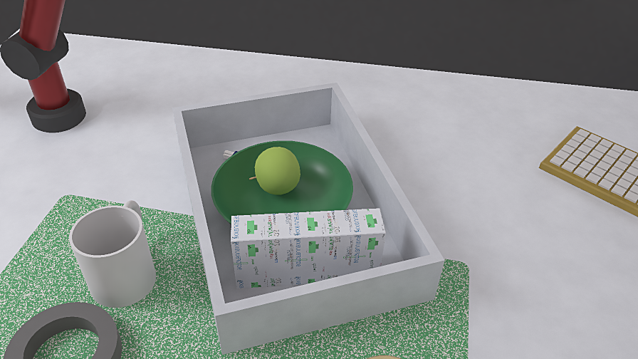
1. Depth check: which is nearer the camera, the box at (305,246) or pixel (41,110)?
box at (305,246)
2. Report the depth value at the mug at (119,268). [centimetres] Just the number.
62.8
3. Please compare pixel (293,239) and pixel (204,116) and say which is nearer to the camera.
pixel (293,239)
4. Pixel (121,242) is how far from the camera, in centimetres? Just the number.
70.6
